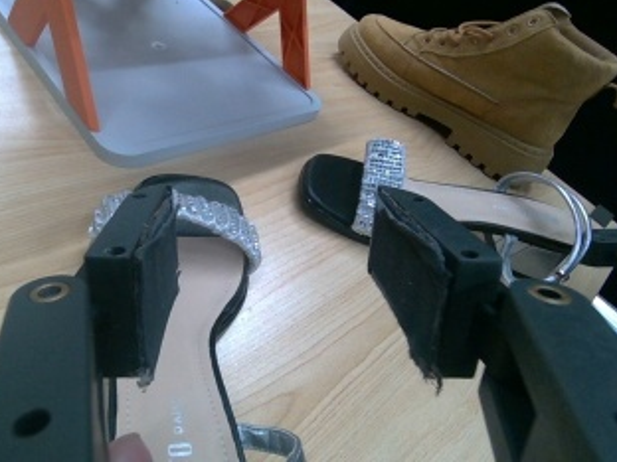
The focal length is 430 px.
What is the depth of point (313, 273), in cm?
29.7
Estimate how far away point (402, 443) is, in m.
0.237
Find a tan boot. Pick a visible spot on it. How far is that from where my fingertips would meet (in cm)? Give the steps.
Where the fingertips would meet: at (265, 206), depth ≈ 10.8 cm
Tan boot: at (481, 77), depth ≈ 43.6 cm
Ahead = object depth - fingertip depth = 43.6 - 10.8 = 32.8 cm
Right of the fingertips ≈ 23.5 cm
Down from the fingertips ≈ -14.6 cm
Straight-line distance = √(ahead² + right² + down²) = √(32.8² + 23.5² + (-14.6)²) = 42.9 cm
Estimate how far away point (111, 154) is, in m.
0.295
